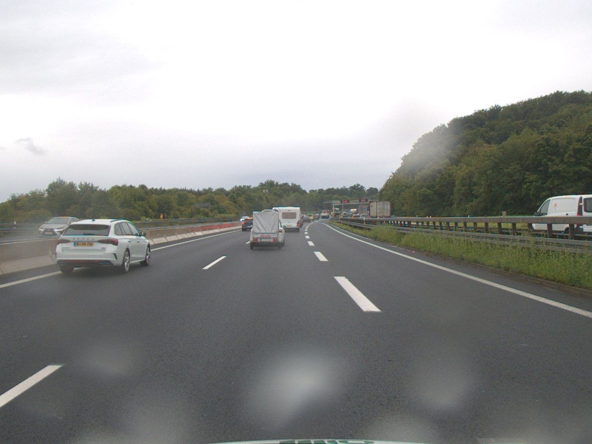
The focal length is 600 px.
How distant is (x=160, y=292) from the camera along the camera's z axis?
1241cm

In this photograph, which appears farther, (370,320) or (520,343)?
(370,320)

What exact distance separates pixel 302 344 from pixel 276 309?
2831 mm

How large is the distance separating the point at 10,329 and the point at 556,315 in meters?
8.34

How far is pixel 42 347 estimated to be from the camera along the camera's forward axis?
7216mm

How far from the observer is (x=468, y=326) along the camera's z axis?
8558mm

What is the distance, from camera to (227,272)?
16.9 metres

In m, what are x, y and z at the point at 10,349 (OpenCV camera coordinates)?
(-3.38, 1.44, 7.10)

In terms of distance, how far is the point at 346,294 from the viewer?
12.1 meters

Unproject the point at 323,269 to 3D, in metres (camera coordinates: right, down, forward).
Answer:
(0.82, 1.38, 18.03)

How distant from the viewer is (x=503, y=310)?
1026 centimetres

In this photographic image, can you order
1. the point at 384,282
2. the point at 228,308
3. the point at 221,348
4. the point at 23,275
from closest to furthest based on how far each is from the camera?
the point at 221,348, the point at 228,308, the point at 384,282, the point at 23,275

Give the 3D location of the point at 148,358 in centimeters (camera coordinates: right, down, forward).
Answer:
(-161, 142, 654)

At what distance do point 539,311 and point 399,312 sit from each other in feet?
8.06

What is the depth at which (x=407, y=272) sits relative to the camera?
1736 cm

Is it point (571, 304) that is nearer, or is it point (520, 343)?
point (520, 343)

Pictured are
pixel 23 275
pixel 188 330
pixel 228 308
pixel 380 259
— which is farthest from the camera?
pixel 380 259

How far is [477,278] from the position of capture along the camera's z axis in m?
15.6

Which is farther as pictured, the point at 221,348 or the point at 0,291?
the point at 0,291

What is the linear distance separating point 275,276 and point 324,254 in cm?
969

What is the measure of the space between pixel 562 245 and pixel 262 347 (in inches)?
426

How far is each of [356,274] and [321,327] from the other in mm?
8218

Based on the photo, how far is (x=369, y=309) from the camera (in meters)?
10.2
